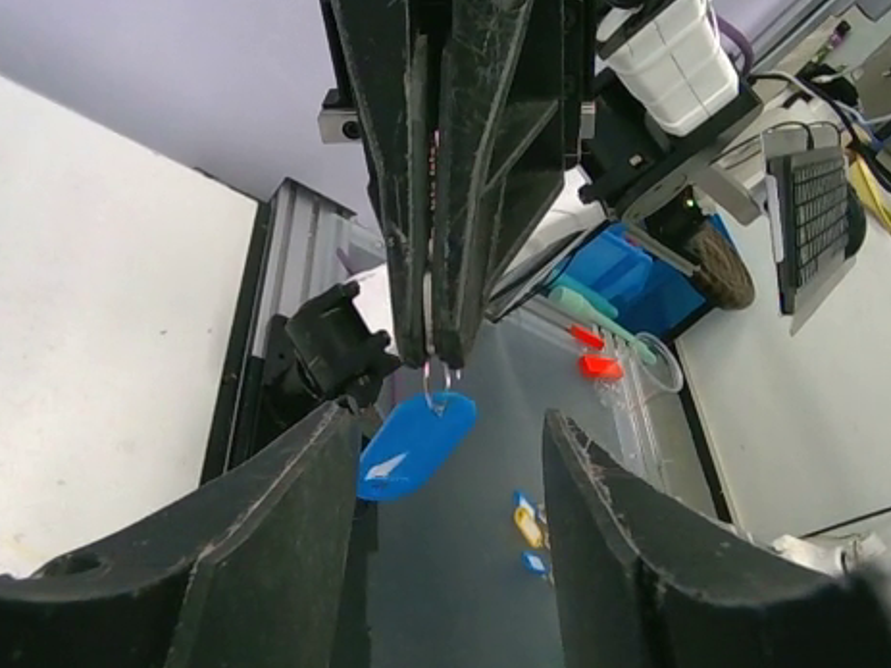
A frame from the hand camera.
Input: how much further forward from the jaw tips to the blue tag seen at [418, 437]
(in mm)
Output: around 11 millimeters
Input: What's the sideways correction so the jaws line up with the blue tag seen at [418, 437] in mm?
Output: left 7 millimeters
